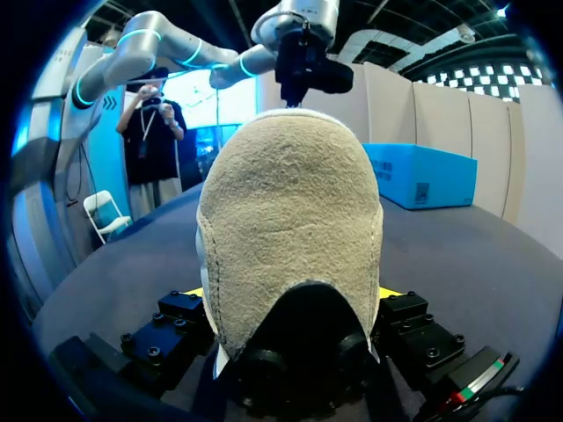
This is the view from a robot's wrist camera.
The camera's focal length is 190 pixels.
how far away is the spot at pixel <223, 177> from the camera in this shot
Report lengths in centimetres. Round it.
7

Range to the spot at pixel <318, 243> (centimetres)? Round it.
6

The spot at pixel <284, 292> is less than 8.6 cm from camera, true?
yes

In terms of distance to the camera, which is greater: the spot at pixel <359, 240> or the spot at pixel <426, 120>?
spot at pixel <426, 120>

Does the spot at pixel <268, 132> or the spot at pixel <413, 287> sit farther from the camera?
spot at pixel <413, 287>

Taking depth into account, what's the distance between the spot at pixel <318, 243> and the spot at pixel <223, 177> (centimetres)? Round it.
4

